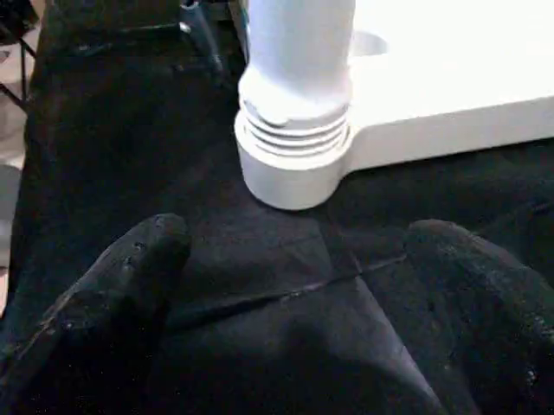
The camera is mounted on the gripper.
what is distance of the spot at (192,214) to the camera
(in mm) 178 millimetres
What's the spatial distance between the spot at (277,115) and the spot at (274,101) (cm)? 0.4 centimetres
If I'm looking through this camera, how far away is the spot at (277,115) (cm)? 11.3 centimetres
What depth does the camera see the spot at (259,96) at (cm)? 11.3 centimetres
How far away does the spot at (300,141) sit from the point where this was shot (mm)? 122 millimetres
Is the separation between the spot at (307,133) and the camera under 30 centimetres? Yes
